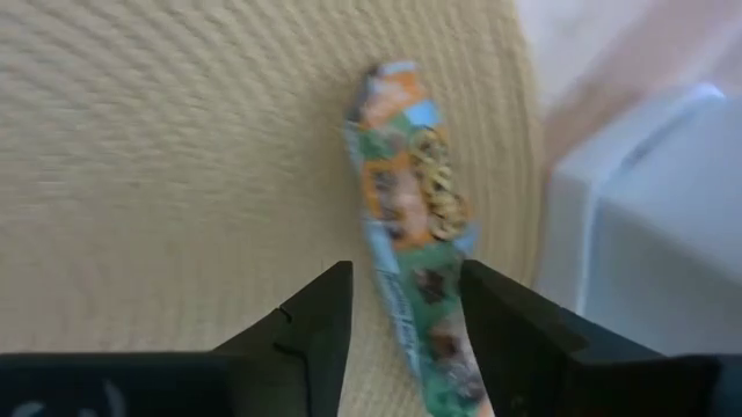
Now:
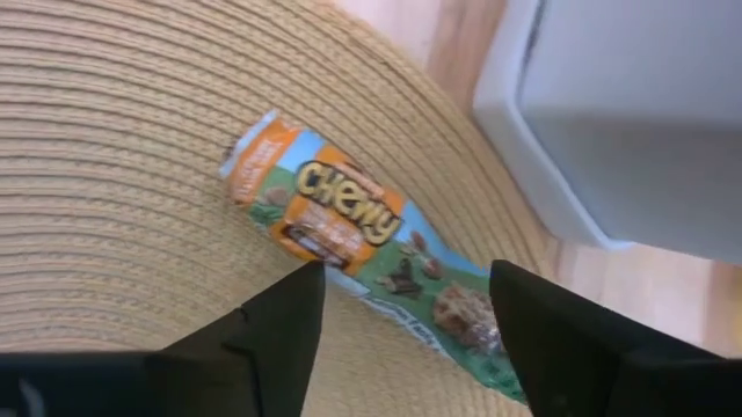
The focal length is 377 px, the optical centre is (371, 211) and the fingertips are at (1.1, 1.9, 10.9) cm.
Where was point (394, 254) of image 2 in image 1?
[445, 255]
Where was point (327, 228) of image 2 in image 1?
[407, 195]
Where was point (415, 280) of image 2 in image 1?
[444, 288]
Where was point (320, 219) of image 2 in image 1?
[407, 184]
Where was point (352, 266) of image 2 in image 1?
[403, 241]
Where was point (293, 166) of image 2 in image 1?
[415, 122]
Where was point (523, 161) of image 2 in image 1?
[566, 237]
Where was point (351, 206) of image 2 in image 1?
[437, 190]
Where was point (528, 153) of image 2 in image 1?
[577, 234]
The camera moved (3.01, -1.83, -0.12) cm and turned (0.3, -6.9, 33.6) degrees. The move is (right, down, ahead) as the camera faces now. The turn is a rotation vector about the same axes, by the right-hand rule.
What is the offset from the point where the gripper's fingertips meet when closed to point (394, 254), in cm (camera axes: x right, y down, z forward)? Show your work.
Match in image 1: (445, 255)
Lens distortion: small
Without the rotation = (445, 255) rotated by (-0.3, 6.9, -33.6) degrees = (504, 195)
Parallax in x = 504 - 394 = 110 px
Pixels from centre = 504 - 371 = 133 px
Depth = (focal length * move right - pixels from centre * move ahead) / parallax = (377 * 3.01 - 133 * (-0.12)) / 110 = (1134.77 - (-15.96)) / 110 = 1150.73 / 110 = 10.5 cm
Right of the camera = (x - centre x) * depth / focal length = (394 - 371) * 10.5 / 377 = 0.6 cm
Down from the camera = (y - centre y) * depth / focal length = (254 - 211) * 10.5 / 377 = 1.2 cm
Offset = (right, down, depth) - fingertips = (0.6, 1.2, 10.5) - (1.1, 1.9, 10.9) = (-0.5, -0.7, -0.4) cm
Between the fingers? yes
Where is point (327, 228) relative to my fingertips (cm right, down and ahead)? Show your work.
Match in image 1: (407, 195)
Lens distortion: small
Without the rotation = (407, 195) rotated by (-0.3, 6.9, -33.6) degrees = (436, 166)
Parallax in x = 436 - 327 = 109 px
Pixels from centre = 436 - 371 = 65 px
Depth = (focal length * move right - pixels from centre * move ahead) / parallax = (377 * 3.01 - 65 * (-0.12)) / 109 = (1134.77 - (-7.8)) / 109 = 1142.57 / 109 = 10.5 cm
Right of the camera = (x - centre x) * depth / focal length = (327 - 371) * 10.5 / 377 = -1.2 cm
Down from the camera = (y - centre y) * depth / focal length = (228 - 211) * 10.5 / 377 = 0.5 cm
Offset = (right, down, depth) - fingertips = (-1.2, 0.5, 10.5) - (1.1, 1.9, 10.9) = (-2.3, -1.4, -0.4) cm
Between the fingers? maybe
